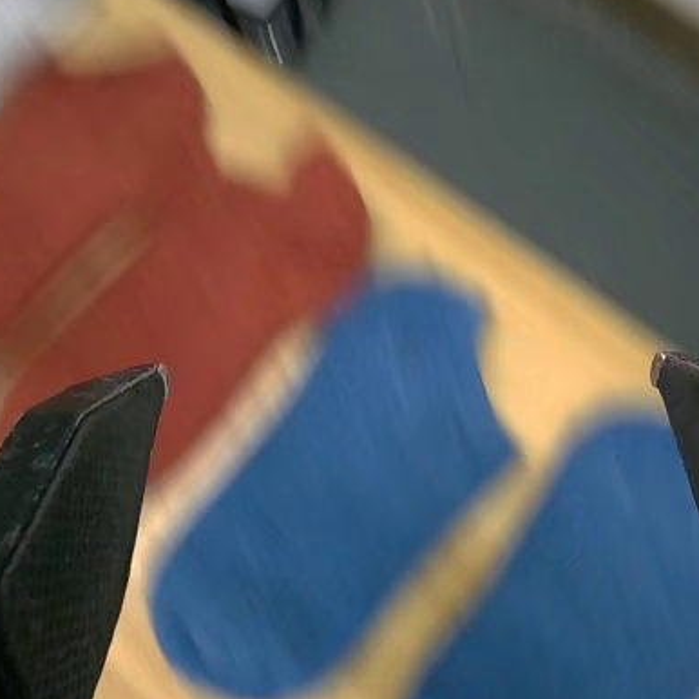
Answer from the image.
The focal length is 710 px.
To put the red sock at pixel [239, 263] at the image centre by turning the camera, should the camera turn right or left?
left
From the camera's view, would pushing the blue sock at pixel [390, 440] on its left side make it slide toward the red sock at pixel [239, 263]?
no
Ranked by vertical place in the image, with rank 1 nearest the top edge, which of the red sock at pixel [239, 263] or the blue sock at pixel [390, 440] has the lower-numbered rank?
the red sock
